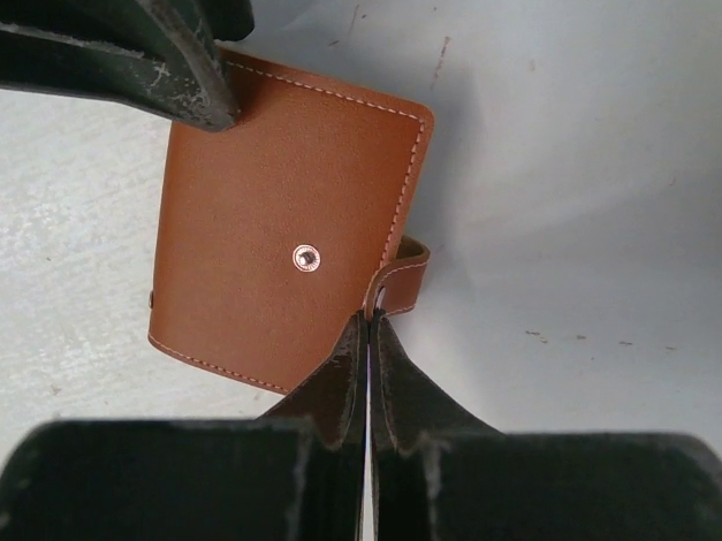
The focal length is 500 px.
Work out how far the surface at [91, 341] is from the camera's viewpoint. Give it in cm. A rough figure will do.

Somewhere near 20 cm.

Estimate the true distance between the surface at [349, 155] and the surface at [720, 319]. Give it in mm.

Straight line: 133 mm.

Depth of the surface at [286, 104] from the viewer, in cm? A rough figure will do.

It's 14 cm away.

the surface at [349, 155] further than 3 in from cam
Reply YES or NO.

YES

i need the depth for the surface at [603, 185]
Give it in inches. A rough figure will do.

Roughly 6 in from the viewpoint.

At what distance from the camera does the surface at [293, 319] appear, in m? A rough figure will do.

The camera is 0.16 m from the surface at [293, 319].

